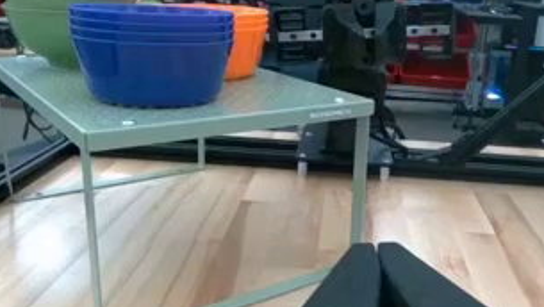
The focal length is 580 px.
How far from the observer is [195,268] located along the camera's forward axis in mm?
502

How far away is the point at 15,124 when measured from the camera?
3737 millimetres

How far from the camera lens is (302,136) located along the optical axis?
807mm

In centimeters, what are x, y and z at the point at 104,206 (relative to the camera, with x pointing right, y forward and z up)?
(-17.5, 62.8, -5.6)

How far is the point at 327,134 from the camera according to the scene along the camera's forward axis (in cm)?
80.4

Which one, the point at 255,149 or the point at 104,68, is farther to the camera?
the point at 255,149

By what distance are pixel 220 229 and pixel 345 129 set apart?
255 millimetres

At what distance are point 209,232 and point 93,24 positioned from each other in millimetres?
250

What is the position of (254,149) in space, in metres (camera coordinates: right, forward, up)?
(-0.021, 0.775, 0.005)

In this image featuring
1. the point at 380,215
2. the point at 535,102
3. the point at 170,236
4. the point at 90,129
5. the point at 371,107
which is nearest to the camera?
the point at 90,129

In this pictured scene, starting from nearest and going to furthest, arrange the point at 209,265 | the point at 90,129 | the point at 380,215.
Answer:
the point at 90,129, the point at 209,265, the point at 380,215

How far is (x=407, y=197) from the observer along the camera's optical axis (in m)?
0.676

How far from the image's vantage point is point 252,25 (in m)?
0.518

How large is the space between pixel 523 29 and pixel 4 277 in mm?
3522

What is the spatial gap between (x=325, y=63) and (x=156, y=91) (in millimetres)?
238

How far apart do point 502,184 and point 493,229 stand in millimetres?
155

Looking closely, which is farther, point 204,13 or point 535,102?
point 535,102

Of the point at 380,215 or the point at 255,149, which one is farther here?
the point at 255,149

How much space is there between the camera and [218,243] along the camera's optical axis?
21.75 inches

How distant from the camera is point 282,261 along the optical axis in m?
0.518

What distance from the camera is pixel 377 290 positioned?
0.269 ft

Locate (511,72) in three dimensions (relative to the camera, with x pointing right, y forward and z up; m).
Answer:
(1.501, 3.509, 0.510)

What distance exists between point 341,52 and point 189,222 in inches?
9.03
